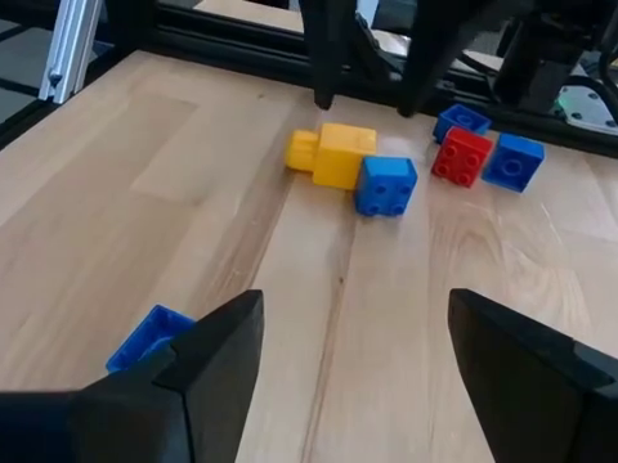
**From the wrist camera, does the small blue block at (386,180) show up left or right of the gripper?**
Right.

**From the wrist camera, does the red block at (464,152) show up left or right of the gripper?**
Right.

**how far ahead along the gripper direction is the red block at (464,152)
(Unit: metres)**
About 0.197 metres.

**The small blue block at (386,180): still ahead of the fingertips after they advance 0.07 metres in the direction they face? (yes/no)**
Yes.

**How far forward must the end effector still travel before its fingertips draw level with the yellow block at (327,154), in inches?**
About 6.7 inches.

